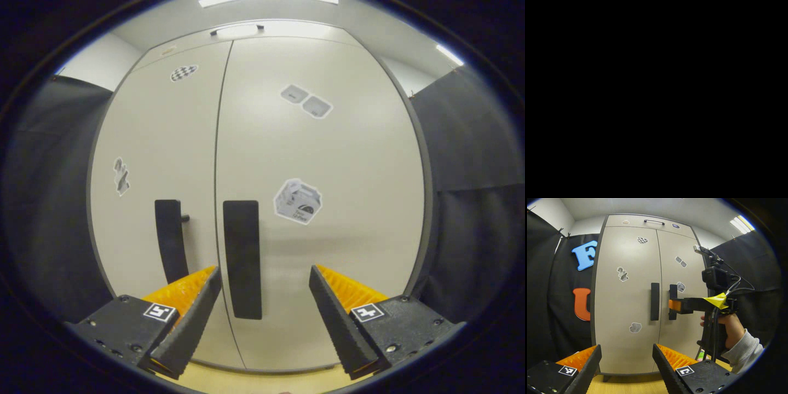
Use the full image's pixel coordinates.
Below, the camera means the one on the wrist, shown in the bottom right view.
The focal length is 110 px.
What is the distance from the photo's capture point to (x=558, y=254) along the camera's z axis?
0.497 metres

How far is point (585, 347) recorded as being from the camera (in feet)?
1.783

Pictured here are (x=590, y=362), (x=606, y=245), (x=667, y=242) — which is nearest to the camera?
(x=590, y=362)

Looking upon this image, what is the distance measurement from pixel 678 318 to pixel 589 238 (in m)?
1.012

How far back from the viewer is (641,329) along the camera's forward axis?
1.150 feet

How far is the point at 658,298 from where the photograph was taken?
33.8 cm

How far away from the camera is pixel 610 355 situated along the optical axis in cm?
31.3

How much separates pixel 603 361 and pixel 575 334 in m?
0.426

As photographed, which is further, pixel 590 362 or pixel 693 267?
pixel 693 267

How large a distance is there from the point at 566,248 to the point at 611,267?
2.471 feet

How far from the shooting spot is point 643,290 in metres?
0.356

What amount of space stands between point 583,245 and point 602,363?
996mm

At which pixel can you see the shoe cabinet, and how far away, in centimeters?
(631,296), 34.1 centimeters

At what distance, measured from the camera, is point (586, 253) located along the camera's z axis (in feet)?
2.094

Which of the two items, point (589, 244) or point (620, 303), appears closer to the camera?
point (620, 303)

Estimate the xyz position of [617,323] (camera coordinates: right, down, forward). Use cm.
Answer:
(-13.4, 10.7, 32.2)

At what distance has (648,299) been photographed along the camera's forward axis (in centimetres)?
36.0

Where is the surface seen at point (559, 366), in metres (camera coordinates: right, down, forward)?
(-0.079, 0.072, 0.037)
